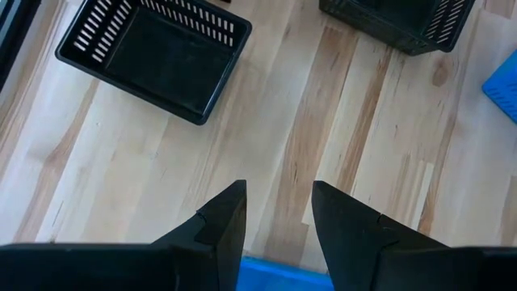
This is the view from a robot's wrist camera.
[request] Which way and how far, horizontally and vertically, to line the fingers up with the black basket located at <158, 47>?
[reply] You'd go 13.0 cm left and 6.2 cm up.
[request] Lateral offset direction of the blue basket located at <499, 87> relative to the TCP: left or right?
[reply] Hmm, right.
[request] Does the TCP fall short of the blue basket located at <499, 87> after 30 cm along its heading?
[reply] No
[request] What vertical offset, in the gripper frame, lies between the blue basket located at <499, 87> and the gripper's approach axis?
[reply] Move 1.8 cm up.
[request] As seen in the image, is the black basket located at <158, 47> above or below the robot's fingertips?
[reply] The black basket located at <158, 47> appears above the robot's fingertips in the image.
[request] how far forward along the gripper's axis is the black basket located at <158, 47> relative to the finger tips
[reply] Still 22.9 cm.
